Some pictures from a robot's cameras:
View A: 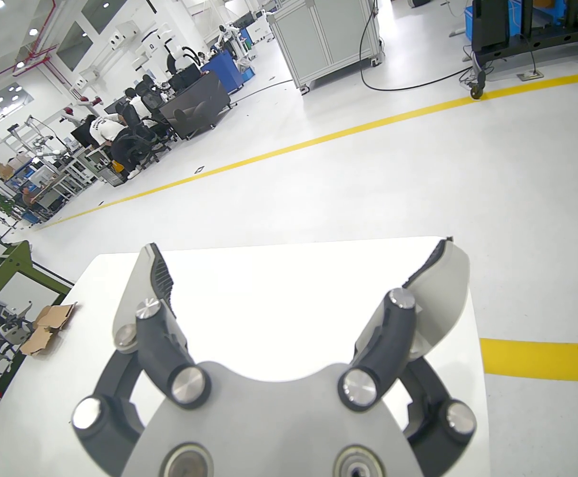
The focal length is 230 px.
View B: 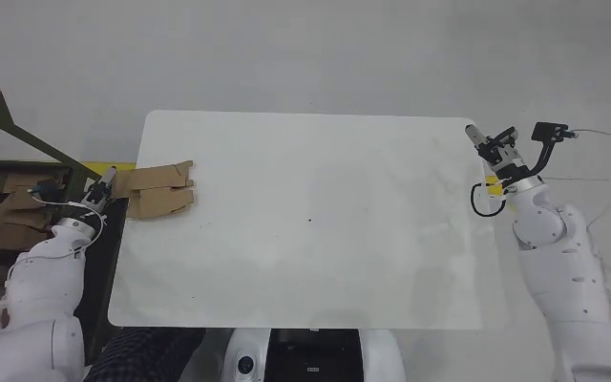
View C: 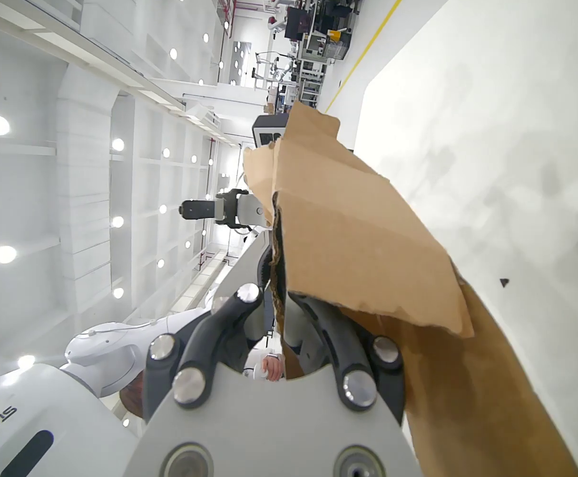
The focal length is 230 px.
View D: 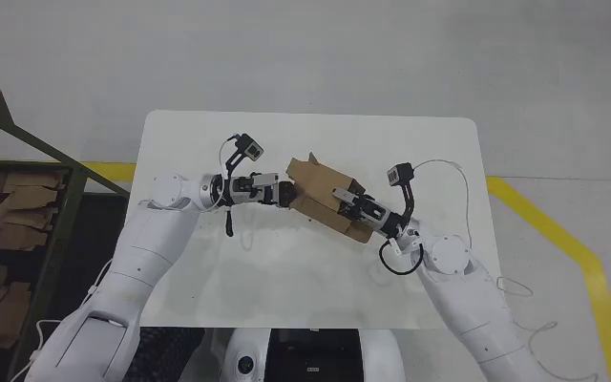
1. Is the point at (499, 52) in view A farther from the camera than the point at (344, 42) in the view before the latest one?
No
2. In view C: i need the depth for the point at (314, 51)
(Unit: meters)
2.87 m
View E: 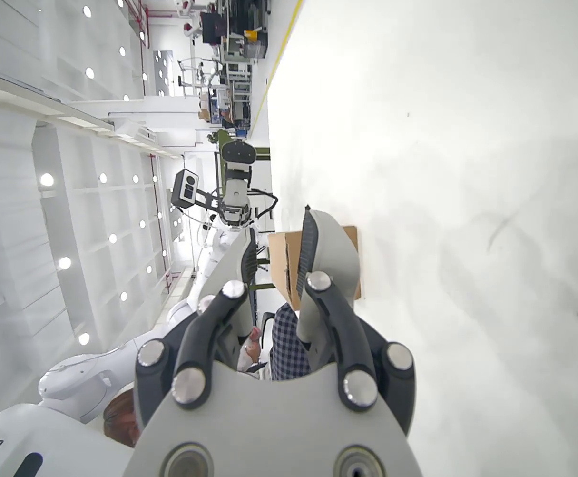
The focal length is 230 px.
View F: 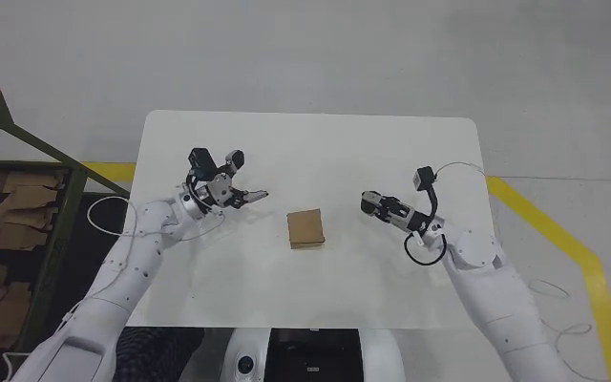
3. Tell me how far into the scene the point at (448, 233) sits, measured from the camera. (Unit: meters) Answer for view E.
0.13 m
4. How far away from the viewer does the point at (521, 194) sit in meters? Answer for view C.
0.17 m
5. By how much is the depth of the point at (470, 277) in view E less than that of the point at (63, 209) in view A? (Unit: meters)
3.39 m
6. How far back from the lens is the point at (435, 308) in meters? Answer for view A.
0.08 m
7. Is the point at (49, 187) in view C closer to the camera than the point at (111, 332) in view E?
Yes
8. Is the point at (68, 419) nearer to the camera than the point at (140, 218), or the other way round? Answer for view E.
The point at (68, 419)
